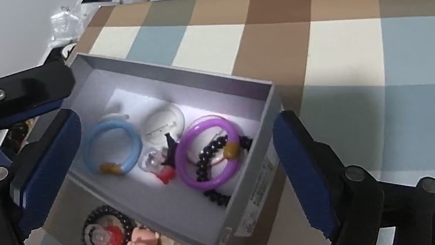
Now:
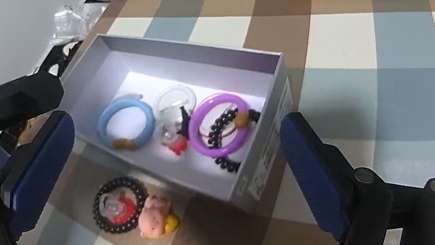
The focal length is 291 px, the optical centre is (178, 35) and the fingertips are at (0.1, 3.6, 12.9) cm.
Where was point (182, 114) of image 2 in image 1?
[168, 141]
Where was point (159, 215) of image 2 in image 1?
out of view
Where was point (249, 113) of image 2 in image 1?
[240, 141]
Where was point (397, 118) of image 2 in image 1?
[406, 141]
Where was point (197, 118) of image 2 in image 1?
[184, 145]
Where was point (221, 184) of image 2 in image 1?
[210, 220]
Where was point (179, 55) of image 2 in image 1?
[165, 77]
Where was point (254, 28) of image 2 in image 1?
[248, 37]
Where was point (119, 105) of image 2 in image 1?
[105, 127]
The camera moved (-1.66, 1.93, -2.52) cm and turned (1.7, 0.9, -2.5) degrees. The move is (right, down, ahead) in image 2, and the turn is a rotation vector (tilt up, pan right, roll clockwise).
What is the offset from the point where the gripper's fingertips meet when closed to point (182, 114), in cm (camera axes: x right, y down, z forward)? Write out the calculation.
Same point in image 1: (168, 141)
Lens distortion: too large to triangulate
Depth by eye ≈ 21.8 cm
Right of the camera ≈ 0.3 cm
Down from the camera ≈ 6.1 cm
From the fingertips = (right, down, depth) − fingertips = (0.3, 6.1, 21.8) − (0.1, 3.6, 12.9) = (0.2, 2.5, 8.9) cm
Between the fingers? no
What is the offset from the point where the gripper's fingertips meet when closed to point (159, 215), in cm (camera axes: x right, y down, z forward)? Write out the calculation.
Same point in image 1: out of view, so can't triangulate
Depth by eye ≈ 17.1 cm
Right of the camera ≈ -1.3 cm
Down from the camera ≈ 12.3 cm
From the fingertips = (right, down, depth) − fingertips = (-1.3, 12.3, 17.1) − (0.1, 3.6, 12.9) = (-1.4, 8.7, 4.2) cm
Between the fingers? no
